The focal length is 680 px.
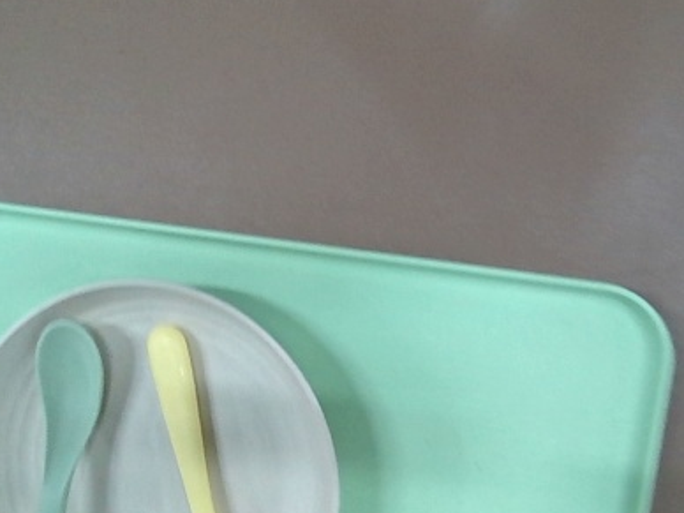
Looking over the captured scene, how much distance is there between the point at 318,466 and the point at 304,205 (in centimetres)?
12.9

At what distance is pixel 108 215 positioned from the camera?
368 millimetres

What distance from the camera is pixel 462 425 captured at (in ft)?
1.059

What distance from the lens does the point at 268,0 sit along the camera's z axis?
353 mm

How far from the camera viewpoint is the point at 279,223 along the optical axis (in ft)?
1.141

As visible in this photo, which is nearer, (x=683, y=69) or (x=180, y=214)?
(x=683, y=69)

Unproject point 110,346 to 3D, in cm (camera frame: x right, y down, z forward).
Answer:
(-11.8, 4.7, 35.8)

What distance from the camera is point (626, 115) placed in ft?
1.028

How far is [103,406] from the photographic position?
358mm

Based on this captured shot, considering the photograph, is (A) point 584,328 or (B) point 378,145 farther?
(B) point 378,145

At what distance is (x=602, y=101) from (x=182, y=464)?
271 mm

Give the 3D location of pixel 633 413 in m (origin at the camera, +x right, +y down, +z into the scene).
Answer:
(0.137, 0.073, 0.304)

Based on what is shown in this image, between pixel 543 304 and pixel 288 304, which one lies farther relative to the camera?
pixel 288 304

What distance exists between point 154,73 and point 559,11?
0.203 meters

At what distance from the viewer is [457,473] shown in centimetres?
32.2

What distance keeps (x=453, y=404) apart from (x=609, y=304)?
8.8 centimetres

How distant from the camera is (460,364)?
324mm

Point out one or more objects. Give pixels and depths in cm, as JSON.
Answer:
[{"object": "tray", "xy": [503, 453], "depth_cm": 31.8}, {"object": "plate", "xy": [281, 473], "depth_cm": 33.7}, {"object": "fork", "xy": [196, 473], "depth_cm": 34.3}]
